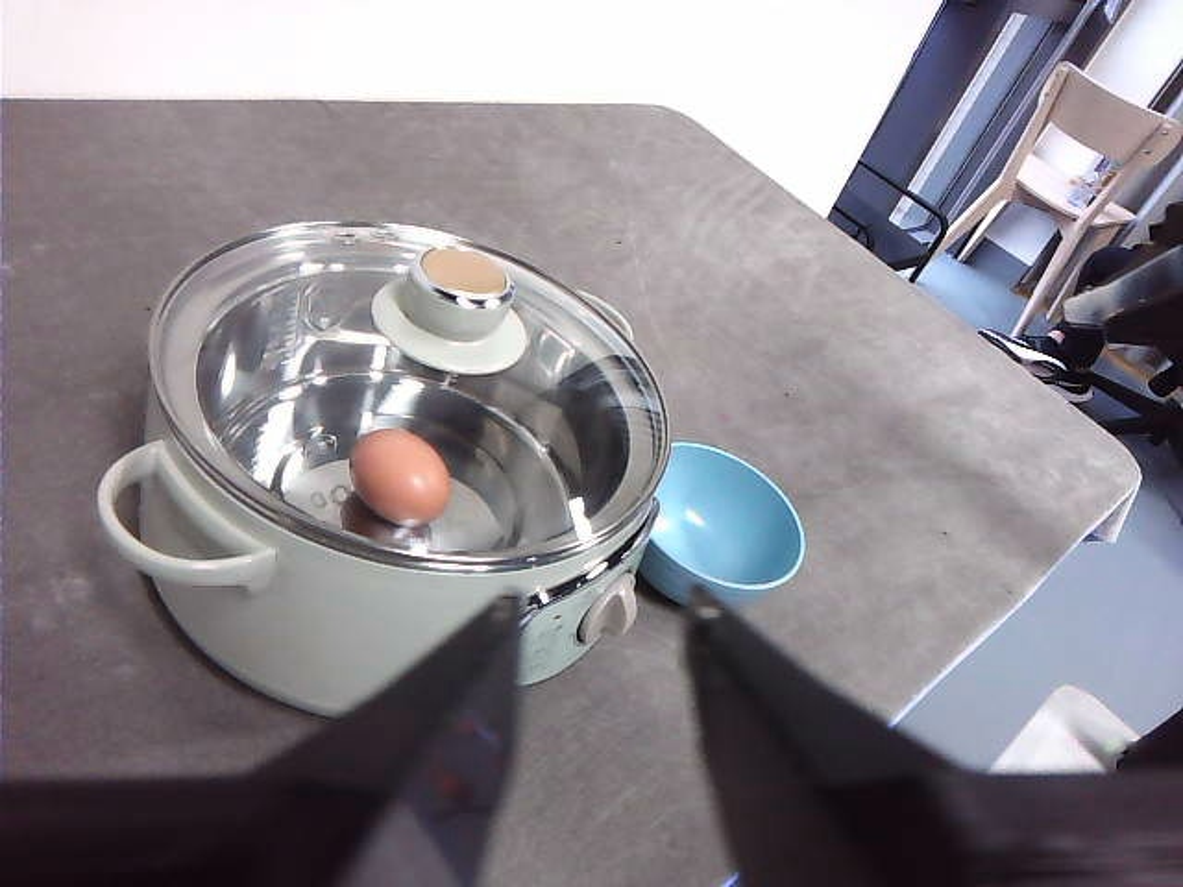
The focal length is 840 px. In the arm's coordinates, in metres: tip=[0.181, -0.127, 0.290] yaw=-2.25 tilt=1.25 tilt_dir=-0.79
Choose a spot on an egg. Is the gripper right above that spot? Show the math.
Egg: at (402, 473)
Where the gripper would land: below the picture
Offset right in the picture ~ -0.042 m
Offset up in the picture ~ 0.229 m
Picture right, in the arm's axes = (cos(yaw), sin(yaw)) = (cos(-2.25), sin(-2.25)) = (-0.628, -0.778)
Picture up, in the arm's axes = (-sin(yaw), cos(yaw)) = (0.778, -0.628)
Move = offset right * picture right + offset up * picture up = -0.042 * (-0.628, -0.778) + 0.229 * (0.778, -0.628) = (0.205, -0.111) m
Goal = tip + move = (0.181, -0.127) + (0.205, -0.111) = (0.386, -0.238) m
Distance to move = sqrt(0.205**2 + (-0.111)**2) = 0.233 m
Lined up (within 0.02 m)? 0.233 >= 0.02, so no
